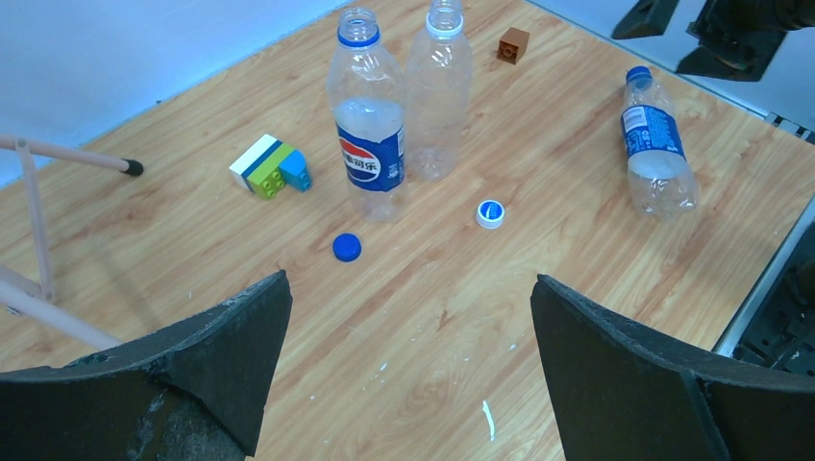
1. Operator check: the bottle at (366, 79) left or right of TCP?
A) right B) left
B
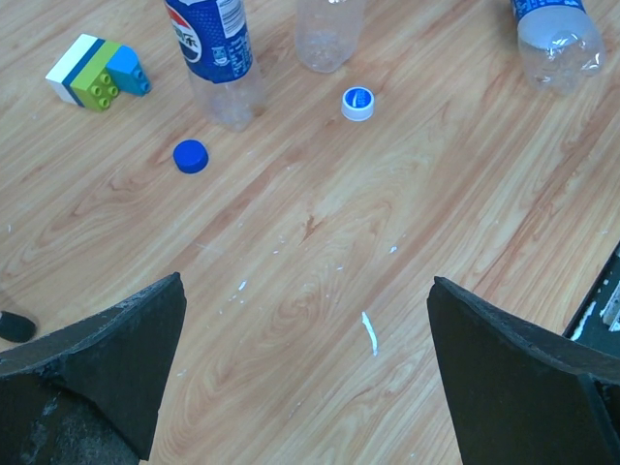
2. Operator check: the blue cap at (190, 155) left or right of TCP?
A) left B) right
A
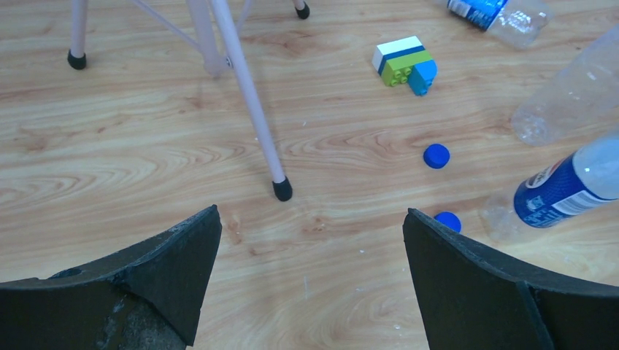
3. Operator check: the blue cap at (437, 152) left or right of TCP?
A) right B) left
A
